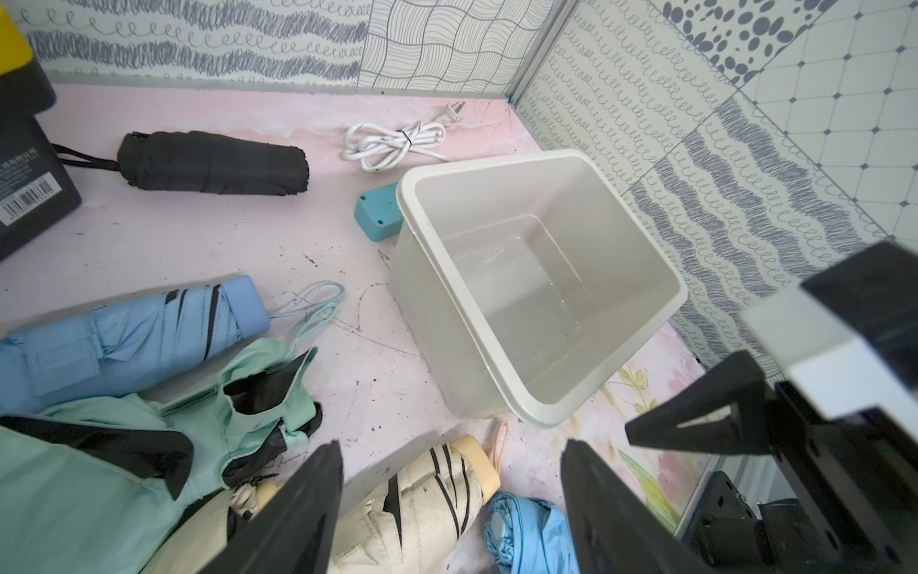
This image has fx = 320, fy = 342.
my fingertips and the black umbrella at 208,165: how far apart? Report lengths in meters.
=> Around 0.351 m
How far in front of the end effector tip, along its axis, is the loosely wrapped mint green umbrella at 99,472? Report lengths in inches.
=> Around 1.6 in
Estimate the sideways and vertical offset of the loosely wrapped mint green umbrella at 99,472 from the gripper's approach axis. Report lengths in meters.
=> 0.176 m to the left, 0.065 m down
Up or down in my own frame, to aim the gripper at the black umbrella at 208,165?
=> Up
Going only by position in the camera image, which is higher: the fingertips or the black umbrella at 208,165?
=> The black umbrella at 208,165
